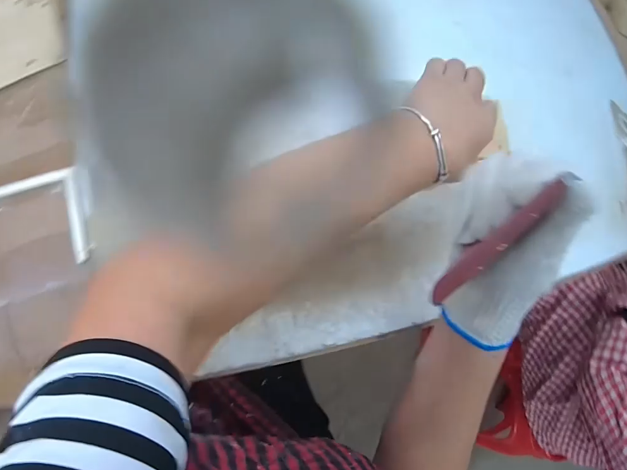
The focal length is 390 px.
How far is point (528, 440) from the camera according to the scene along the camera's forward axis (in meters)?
0.675

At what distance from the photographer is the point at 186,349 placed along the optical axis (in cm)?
17.7

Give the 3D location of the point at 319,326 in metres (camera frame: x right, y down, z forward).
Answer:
(0.006, 0.074, 0.308)

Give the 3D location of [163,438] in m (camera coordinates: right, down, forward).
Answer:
(-0.055, 0.077, 0.125)

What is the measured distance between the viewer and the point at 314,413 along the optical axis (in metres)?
0.403

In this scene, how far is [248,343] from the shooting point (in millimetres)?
292

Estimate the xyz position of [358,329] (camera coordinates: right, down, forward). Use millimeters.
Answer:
(38, 77, 316)

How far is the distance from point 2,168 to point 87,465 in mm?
285

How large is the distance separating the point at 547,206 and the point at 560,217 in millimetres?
13

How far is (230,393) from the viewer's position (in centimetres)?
35.6

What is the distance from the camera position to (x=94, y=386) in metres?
0.122

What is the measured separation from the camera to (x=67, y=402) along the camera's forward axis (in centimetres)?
11.3

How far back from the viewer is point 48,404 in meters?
0.110

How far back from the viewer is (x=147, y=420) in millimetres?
123
